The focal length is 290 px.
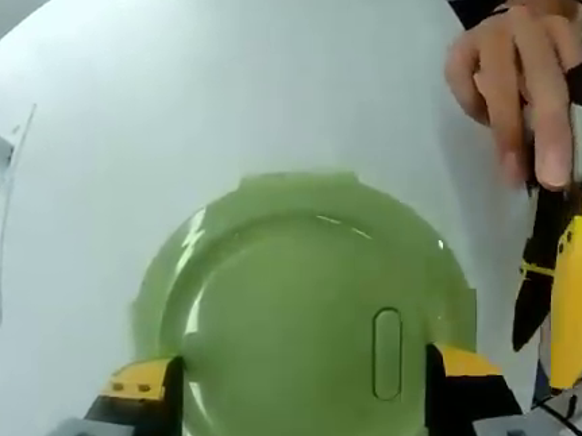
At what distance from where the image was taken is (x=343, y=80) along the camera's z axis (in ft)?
0.742

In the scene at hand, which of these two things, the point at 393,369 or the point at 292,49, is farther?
the point at 292,49

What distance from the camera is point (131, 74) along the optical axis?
0.244m

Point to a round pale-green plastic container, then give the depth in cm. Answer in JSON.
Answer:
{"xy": [305, 331], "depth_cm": 11.5}

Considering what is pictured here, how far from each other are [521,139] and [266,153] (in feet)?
0.557

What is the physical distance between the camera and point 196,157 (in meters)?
0.214

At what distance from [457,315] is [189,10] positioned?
0.397 meters

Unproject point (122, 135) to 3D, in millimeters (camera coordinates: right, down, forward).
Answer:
(-157, -79, 225)

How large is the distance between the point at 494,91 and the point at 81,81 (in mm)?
400

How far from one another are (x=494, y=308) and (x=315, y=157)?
0.612 ft

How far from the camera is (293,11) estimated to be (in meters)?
0.254

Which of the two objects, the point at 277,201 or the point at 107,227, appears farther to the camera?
the point at 107,227

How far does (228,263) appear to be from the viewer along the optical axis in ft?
0.403

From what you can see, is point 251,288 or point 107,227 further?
point 107,227

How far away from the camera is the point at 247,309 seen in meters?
0.118

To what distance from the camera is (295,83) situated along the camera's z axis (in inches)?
8.94

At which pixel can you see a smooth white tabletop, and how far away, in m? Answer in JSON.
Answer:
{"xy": [197, 81], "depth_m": 0.234}

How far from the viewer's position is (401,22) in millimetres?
247

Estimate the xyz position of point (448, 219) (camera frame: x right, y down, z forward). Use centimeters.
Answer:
(12.0, -0.1, 19.4)
